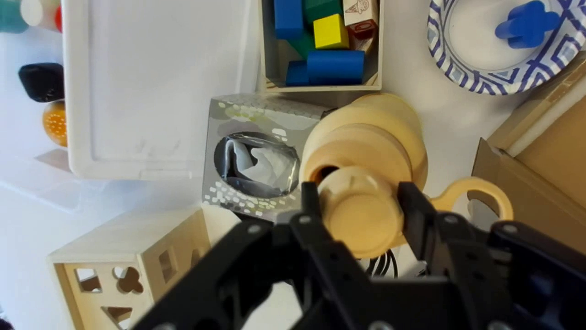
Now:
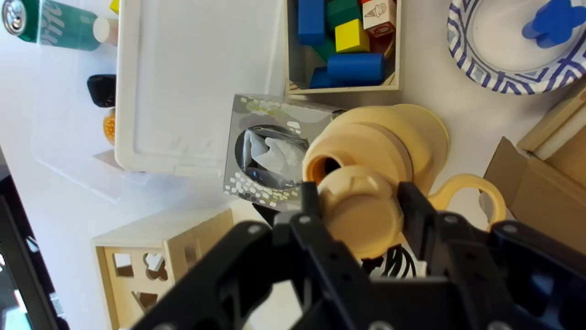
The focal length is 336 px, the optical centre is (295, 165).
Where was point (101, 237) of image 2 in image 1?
[59, 253]
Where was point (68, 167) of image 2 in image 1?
[6, 174]
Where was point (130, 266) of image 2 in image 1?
[95, 280]
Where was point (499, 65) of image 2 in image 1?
[473, 64]
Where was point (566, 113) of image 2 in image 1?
[535, 114]
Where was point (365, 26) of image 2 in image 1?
[346, 23]
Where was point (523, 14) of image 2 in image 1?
[497, 14]
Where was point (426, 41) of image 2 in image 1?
[403, 37]
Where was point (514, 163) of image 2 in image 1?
[491, 163]
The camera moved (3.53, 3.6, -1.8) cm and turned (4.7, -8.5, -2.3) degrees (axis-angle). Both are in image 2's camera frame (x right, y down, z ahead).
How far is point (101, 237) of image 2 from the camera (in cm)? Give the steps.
Same point in image 1: (59, 253)
Lens distortion: small
Corrected for the turn = (59, 253) rotated by (-4.7, 8.5, 2.3) degrees = (119, 266)
Parallax in y = 266 - 237 = 29 px
Pixels from centre = 266 - 165 = 101 px
Depth = (focal length * move down - pixels from centre * move ahead) / parallax = (336 * 3.6 - 101 * (-1.8)) / 29 = (1209.6 - (-181.8)) / 29 = 1391.4 / 29 = 48.0 cm
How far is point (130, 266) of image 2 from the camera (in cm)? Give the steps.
Same point in image 1: (95, 280)
Lens distortion: small
Corrected for the turn = (95, 280) rotated by (-4.7, 8.5, 2.3) degrees = (148, 295)
Parallax in y = 295 - 266 = 29 px
Pixels from centre = 295 - 165 = 130 px
Depth = (focal length * move down - pixels from centre * move ahead) / parallax = (336 * 3.6 - 130 * (-1.8)) / 29 = (1209.6 - (-234)) / 29 = 1443.6 / 29 = 49.8 cm
